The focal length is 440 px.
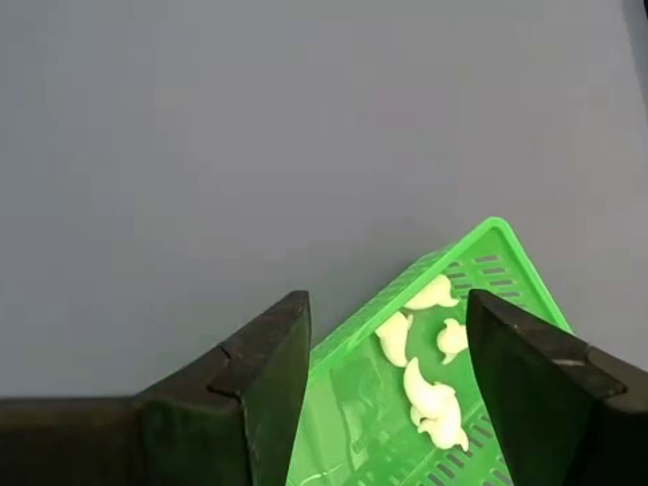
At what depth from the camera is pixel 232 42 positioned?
0.21m

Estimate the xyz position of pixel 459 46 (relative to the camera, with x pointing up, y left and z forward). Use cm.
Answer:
(11.6, -8.0, 25.4)

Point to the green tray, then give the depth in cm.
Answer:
(459, 365), 23.4 cm

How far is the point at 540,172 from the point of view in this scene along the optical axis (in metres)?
0.27

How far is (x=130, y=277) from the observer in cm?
19.1

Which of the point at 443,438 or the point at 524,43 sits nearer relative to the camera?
the point at 443,438

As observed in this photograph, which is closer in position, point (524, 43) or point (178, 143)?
point (178, 143)

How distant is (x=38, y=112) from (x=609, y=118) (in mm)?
331

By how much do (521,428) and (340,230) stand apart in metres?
0.15

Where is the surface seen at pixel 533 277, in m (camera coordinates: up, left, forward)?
(-0.015, -0.093, 0.190)

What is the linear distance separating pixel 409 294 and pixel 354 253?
60 mm

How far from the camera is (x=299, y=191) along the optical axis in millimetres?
218

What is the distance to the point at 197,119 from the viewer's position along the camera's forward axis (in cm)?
20.5

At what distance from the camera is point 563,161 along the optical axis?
0.896ft

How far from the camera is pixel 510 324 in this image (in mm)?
82

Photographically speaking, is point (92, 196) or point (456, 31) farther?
point (456, 31)

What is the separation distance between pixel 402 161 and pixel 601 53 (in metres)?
0.18

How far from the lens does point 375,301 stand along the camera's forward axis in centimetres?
20.9
